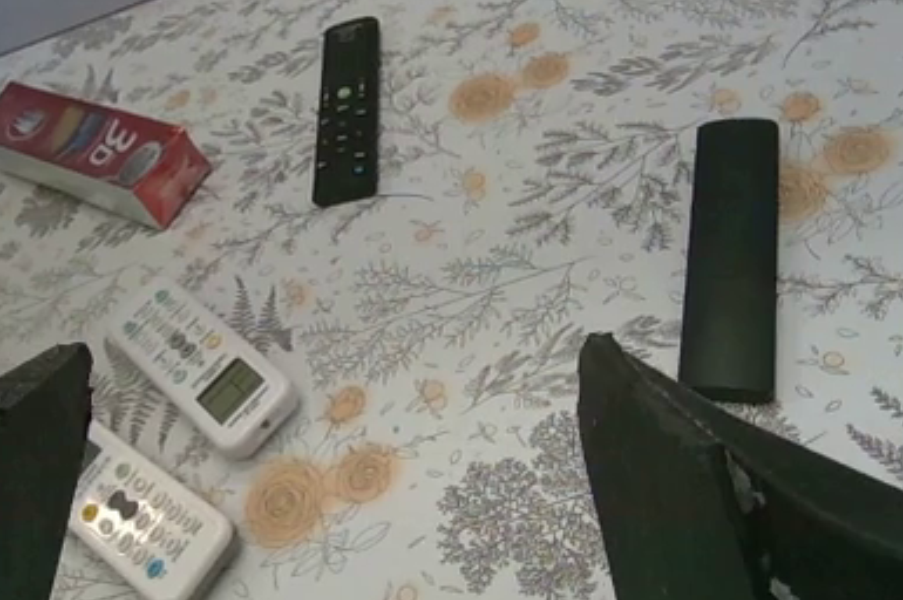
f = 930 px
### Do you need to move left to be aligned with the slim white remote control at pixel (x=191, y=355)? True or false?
true

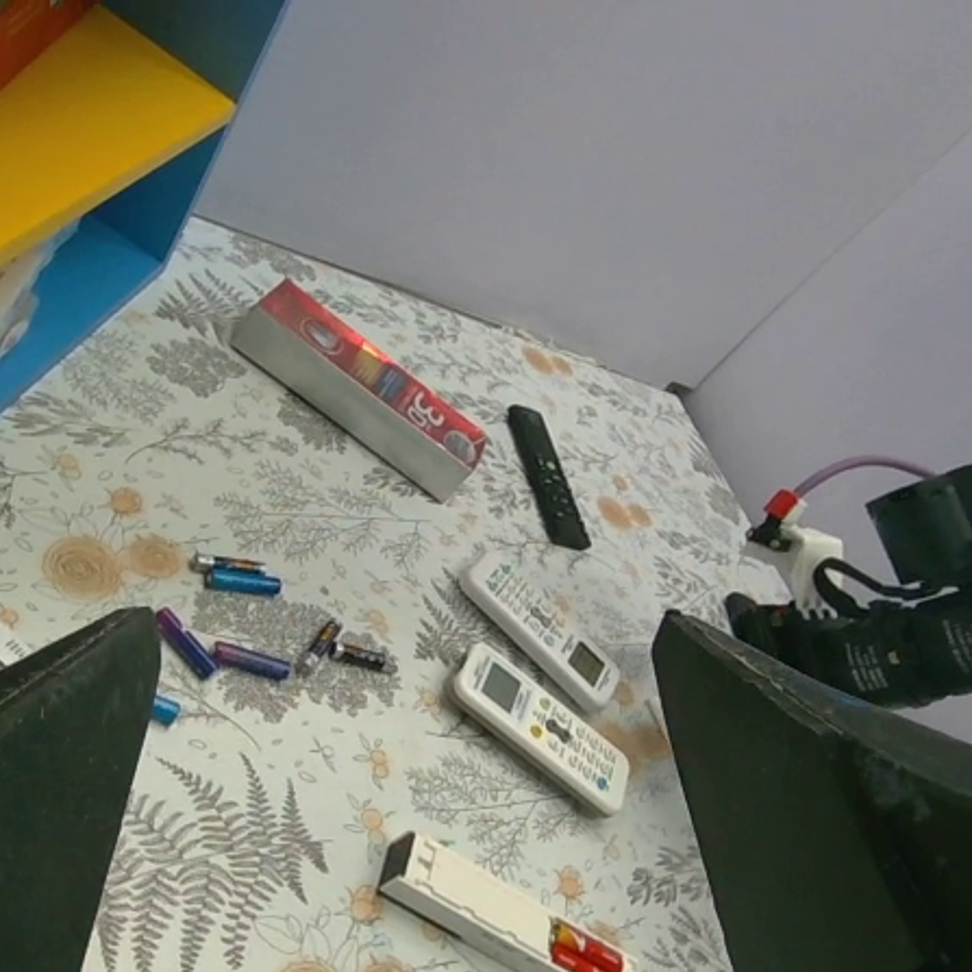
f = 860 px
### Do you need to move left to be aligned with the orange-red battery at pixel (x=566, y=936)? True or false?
false

